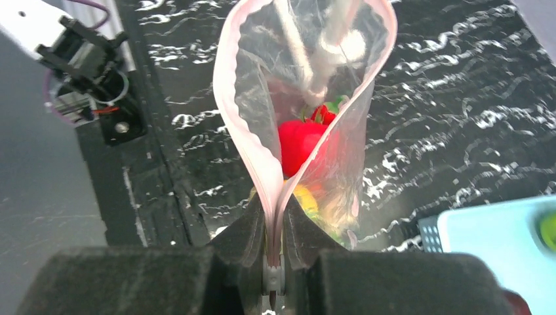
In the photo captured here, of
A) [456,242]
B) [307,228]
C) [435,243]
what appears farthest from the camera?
[456,242]

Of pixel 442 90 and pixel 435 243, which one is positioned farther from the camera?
pixel 442 90

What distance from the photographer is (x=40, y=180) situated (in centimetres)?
46.2

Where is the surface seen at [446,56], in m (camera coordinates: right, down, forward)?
(0.318, -0.196, 0.532)

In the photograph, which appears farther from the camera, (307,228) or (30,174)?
(30,174)

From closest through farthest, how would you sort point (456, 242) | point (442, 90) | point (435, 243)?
1. point (435, 243)
2. point (456, 242)
3. point (442, 90)

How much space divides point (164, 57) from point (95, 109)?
151 millimetres

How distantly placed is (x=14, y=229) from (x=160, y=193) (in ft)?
0.761

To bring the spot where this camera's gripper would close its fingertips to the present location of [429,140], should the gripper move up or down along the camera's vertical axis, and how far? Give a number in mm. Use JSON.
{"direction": "up", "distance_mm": 54}

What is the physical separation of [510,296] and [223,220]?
0.416m

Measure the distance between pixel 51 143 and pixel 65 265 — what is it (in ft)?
1.883

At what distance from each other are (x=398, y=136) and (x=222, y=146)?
0.999ft

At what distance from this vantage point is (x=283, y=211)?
0.112 metres

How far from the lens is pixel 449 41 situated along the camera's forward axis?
1.773ft

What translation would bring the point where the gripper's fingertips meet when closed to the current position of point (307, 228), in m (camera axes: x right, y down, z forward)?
(0.012, 0.003, -0.055)

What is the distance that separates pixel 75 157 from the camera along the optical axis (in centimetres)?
47.2

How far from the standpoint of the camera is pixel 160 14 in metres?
0.542

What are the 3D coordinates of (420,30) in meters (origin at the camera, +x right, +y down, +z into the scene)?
(0.275, -0.251, 0.545)

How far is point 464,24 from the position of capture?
0.550 metres

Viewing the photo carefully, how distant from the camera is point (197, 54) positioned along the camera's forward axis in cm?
52.3

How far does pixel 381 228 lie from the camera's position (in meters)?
0.455

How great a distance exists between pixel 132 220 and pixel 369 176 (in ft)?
1.281

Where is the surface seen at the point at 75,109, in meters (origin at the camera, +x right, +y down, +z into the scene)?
(-0.354, -0.088, 0.491)

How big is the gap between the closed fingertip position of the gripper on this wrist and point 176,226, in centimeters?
35.2

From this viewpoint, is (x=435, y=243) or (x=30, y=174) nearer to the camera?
(x=435, y=243)

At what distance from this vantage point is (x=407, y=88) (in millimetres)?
514

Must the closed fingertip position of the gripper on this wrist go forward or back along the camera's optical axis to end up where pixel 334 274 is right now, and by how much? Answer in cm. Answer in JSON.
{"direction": "back", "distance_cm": 11.7}
